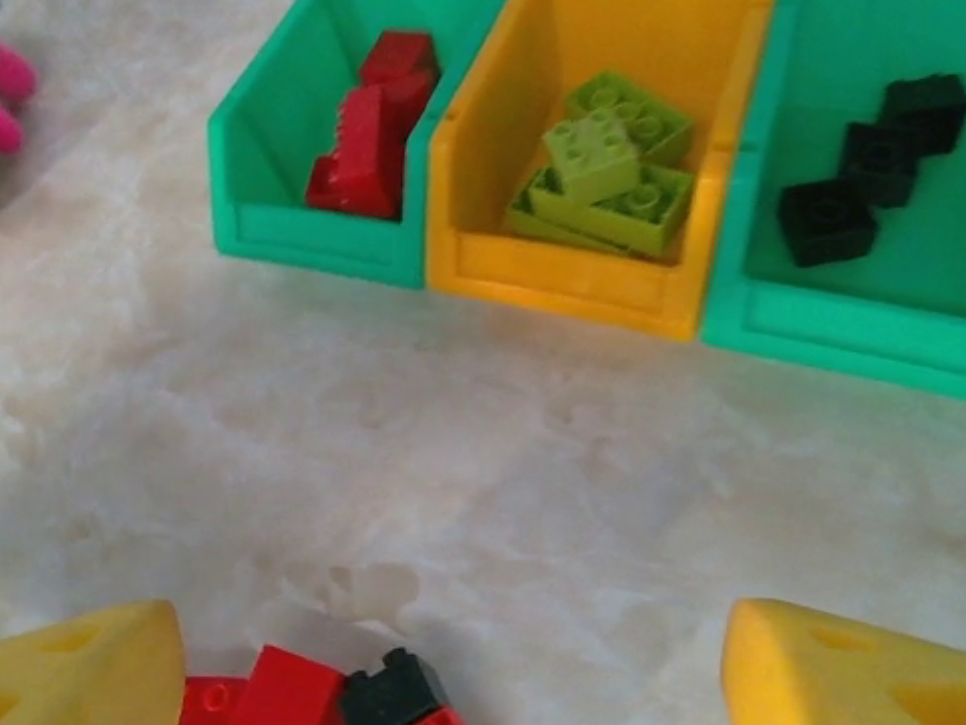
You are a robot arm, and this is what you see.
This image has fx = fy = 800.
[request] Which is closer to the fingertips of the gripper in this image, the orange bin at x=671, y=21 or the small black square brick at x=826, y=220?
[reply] The small black square brick.
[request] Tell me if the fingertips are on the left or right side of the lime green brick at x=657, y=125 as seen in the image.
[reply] Left.
